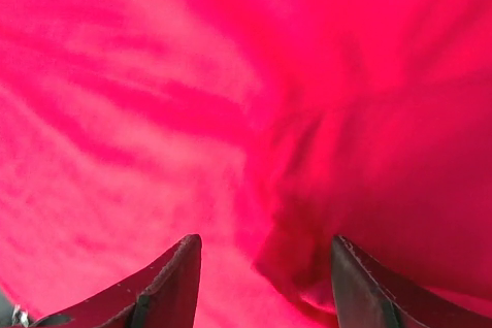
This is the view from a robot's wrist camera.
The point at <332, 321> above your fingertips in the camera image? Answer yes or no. No
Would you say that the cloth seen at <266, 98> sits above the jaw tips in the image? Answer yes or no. Yes
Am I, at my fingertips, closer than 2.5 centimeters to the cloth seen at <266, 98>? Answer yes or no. No
